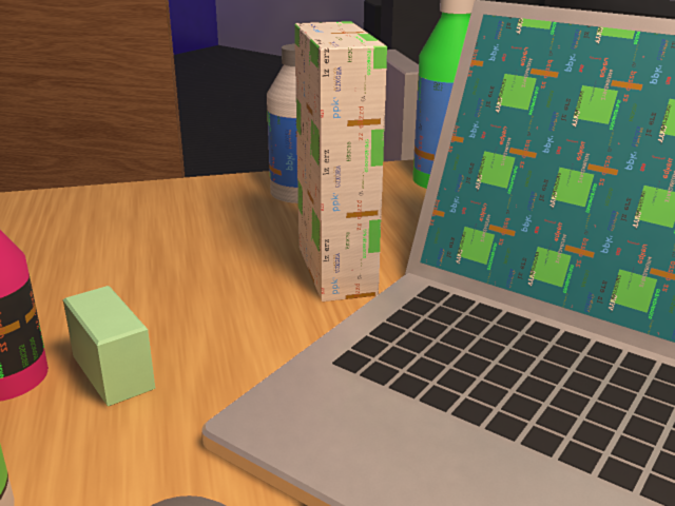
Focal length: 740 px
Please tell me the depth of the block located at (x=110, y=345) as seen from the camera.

39.1 centimeters

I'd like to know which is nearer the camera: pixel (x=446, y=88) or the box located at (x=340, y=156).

the box located at (x=340, y=156)

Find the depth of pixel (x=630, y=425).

37.5 centimeters

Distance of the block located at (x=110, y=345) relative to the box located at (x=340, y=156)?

17.8 centimeters

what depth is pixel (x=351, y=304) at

50.6 centimeters

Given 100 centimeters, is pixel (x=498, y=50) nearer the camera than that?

yep

